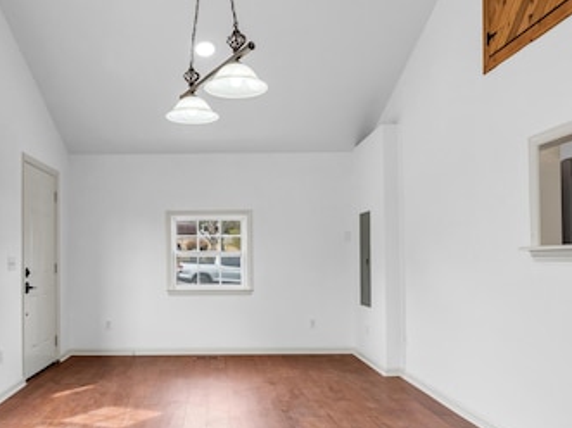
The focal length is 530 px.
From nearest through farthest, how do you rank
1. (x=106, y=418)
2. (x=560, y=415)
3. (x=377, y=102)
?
1. (x=560, y=415)
2. (x=106, y=418)
3. (x=377, y=102)

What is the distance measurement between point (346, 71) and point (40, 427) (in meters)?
4.36

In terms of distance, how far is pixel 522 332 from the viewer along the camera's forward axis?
3.48m

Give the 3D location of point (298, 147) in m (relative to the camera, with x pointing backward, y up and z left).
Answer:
(-6.75, 0.82, -0.12)

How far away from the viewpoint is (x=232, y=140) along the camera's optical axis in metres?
6.51

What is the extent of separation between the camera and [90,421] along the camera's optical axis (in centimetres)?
374

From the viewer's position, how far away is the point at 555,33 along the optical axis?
3.30m

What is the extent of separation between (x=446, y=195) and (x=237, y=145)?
2889mm

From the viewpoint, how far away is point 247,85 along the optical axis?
2.79 metres

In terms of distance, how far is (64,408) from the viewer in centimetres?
406

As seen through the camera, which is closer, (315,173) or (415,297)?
(415,297)

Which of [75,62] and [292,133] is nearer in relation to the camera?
[75,62]

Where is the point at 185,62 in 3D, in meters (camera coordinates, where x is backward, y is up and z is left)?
(-5.23, 1.48, 1.01)

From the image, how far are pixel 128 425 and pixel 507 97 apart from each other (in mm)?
3468

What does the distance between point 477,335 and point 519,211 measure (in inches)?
39.8

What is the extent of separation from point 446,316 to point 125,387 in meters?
2.97

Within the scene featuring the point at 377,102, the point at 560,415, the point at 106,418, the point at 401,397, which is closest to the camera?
the point at 560,415

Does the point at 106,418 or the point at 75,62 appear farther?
the point at 75,62

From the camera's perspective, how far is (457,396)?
4290mm

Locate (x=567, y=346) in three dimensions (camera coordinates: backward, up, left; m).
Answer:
(-3.09, -0.74, -1.52)

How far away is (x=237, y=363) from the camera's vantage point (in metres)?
6.02

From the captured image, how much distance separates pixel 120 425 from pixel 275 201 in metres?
3.71

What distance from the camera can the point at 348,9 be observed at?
195 inches
